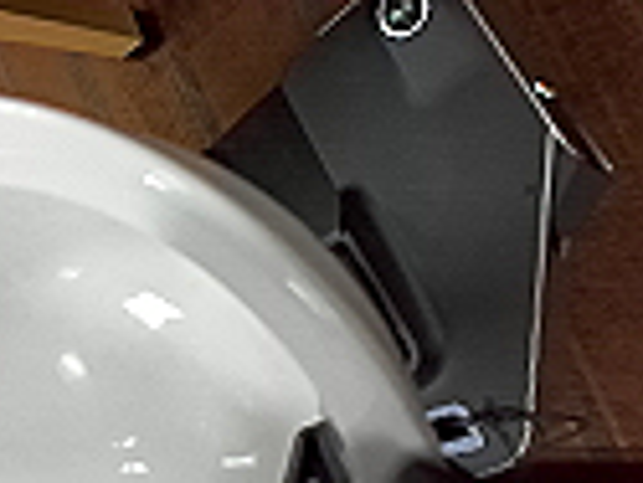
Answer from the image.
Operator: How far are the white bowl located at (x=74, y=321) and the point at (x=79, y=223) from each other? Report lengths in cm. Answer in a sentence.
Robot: The white bowl located at (x=74, y=321) and the point at (x=79, y=223) sit about 3.6 centimetres from each other.
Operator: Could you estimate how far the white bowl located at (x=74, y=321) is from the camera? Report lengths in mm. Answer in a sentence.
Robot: Seen from the camera, the white bowl located at (x=74, y=321) lies at a depth of 154 millimetres.
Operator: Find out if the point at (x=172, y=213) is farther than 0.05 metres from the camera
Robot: yep
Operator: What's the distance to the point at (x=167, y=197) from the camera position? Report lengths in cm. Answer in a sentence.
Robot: In camera coordinates, the point at (x=167, y=197) has a depth of 10.8 centimetres.
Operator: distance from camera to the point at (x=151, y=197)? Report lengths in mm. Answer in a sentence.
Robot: The camera sees the point at (x=151, y=197) at a depth of 108 millimetres.
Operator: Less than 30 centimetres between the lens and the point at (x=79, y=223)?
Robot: yep
